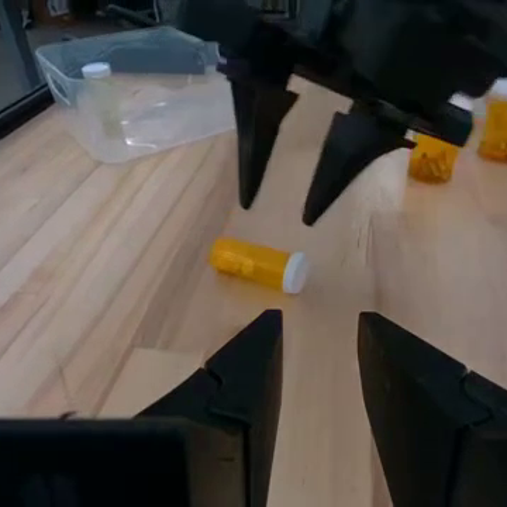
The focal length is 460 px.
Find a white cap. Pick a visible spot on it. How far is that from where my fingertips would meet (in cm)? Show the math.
Where the fingertips would meet: at (328, 338), depth ≈ 11.0 cm
White cap: at (297, 265), depth ≈ 29.0 cm
Forward = object depth - fingertip depth = 29.0 - 11.0 = 18.0 cm
Right of the fingertips ≈ -0.3 cm
Down from the fingertips ≈ -1.5 cm
Distance = sqrt(forward^2 + right^2 + down^2) = sqrt(18.0^2 + (-0.3)^2 + (-1.5)^2) = 18.1 cm
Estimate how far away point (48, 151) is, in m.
0.460
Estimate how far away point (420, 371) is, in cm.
7.4
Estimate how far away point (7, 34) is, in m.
2.608
